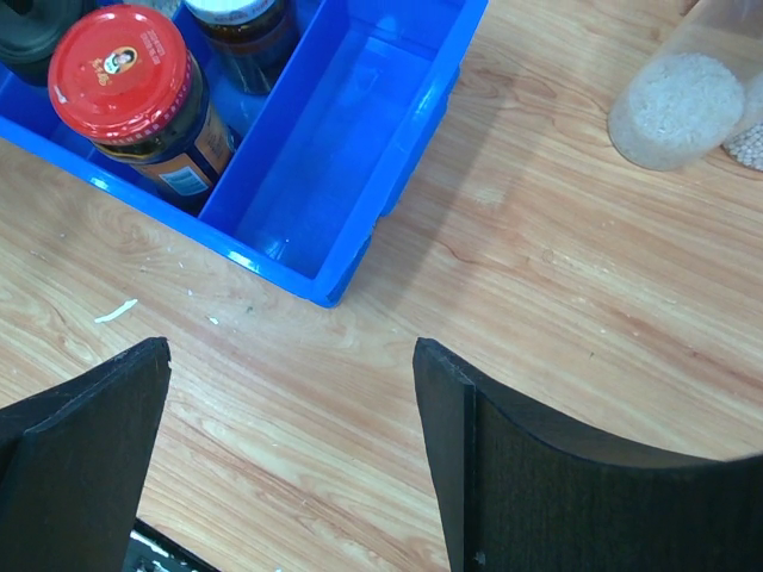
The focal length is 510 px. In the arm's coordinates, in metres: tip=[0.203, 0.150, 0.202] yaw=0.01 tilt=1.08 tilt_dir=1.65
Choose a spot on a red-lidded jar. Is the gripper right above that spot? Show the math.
Red-lidded jar: pixel (126, 80)
Where the gripper would land: (338, 372)
Error right in the picture: about -0.081 m
Error up in the picture: about 0.121 m
Picture right, in the arm's axes = (cos(yaw), sin(yaw)) = (cos(0.01), sin(0.01)) = (1.000, 0.010)
Picture up, in the arm's axes = (-sin(yaw), cos(yaw)) = (-0.010, 1.000)
Move = error right * picture right + error up * picture up = -0.081 * (1.000, 0.010) + 0.121 * (-0.010, 1.000) = (-0.082, 0.120) m
New position = tip + move = (0.203, 0.150) + (-0.082, 0.120) = (0.121, 0.270) m
Distance to move = sqrt((-0.082)^2 + 0.120^2) = 0.145 m
Lined up (within 0.02 m)? 0.145 >= 0.02, so no
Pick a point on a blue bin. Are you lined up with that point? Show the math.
Blue bin: pixel (341, 128)
Where the gripper would land: (338, 372)
Error right in the picture: about 0.004 m
Error up in the picture: about 0.167 m
Picture right, in the arm's axes = (cos(yaw), sin(yaw)) = (cos(0.01), sin(0.01)) = (1.000, 0.010)
Picture up, in the arm's axes = (-sin(yaw), cos(yaw)) = (-0.010, 1.000)
Move = error right * picture right + error up * picture up = 0.004 * (1.000, 0.010) + 0.167 * (-0.010, 1.000) = (0.002, 0.167) m
New position = tip + move = (0.203, 0.150) + (0.002, 0.167) = (0.205, 0.317) m
Distance to move = sqrt(0.002^2 + 0.167^2) = 0.167 m
Lined up (within 0.02 m)? 0.167 >= 0.02, so no
